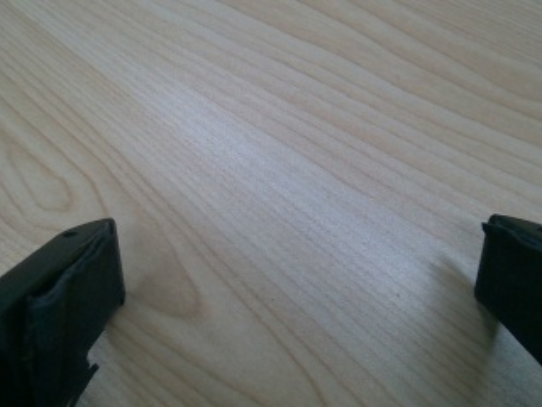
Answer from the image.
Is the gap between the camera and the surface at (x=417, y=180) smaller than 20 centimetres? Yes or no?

Yes

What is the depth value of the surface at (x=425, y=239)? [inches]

Around 4.0 inches.

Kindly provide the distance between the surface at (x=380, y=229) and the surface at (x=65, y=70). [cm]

12.1 centimetres or so.

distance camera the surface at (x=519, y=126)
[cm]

About 12.0 centimetres.

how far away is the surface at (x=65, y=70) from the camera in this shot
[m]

0.130 metres.

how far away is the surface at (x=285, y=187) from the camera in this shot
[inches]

Around 4.3 inches.

